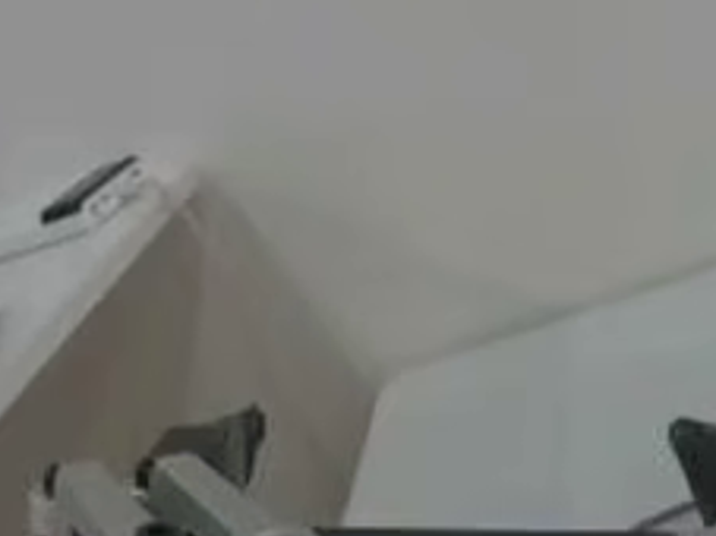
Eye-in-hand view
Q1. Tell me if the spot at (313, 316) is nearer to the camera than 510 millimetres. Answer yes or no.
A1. No.

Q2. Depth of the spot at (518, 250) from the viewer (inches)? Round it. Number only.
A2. 28

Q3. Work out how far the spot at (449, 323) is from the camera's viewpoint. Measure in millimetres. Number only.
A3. 755

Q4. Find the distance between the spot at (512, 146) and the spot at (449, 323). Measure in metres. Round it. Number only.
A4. 0.14

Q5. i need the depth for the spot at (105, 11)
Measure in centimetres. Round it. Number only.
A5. 72

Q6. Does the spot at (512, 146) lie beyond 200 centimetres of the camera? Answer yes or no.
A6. No.

